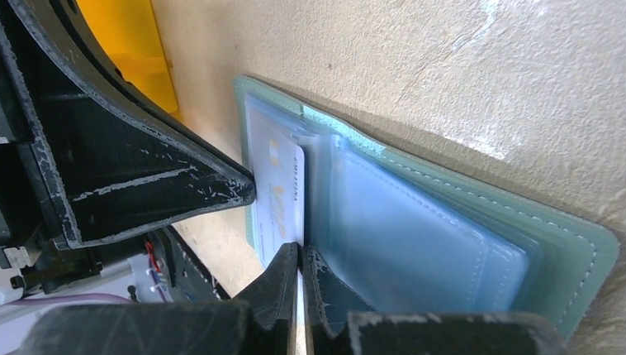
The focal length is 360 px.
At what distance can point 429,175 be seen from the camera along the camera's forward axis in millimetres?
105

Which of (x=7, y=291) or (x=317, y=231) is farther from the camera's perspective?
(x=7, y=291)

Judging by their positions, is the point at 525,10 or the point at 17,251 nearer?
the point at 525,10

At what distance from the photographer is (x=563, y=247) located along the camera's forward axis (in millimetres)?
82

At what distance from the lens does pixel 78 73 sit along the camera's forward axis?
125 millimetres

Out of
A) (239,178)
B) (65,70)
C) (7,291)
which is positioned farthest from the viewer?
(7,291)

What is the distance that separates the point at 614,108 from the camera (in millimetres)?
71

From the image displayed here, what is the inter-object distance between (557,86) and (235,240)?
0.21 meters

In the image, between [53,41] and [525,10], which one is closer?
[525,10]

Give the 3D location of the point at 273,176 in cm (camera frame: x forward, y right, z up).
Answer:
(16.2, -1.8, 0.0)

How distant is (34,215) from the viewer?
0.447ft

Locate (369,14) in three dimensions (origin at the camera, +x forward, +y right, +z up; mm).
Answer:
(110, 17, 49)

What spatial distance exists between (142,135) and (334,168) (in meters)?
0.08

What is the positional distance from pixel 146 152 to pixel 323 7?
94mm

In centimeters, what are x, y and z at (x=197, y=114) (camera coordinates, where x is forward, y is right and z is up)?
(24.0, -7.7, 4.2)

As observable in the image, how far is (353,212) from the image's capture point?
13.1 centimetres

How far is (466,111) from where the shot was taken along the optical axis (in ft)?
0.31

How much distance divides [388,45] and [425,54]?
1.3 cm

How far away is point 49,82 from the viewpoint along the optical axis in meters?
0.13

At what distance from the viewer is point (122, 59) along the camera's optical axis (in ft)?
0.76

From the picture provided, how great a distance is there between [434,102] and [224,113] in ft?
0.45

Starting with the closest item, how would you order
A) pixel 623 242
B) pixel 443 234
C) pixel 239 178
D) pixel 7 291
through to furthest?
pixel 623 242, pixel 443 234, pixel 239 178, pixel 7 291

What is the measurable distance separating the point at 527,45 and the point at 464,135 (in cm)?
2.5
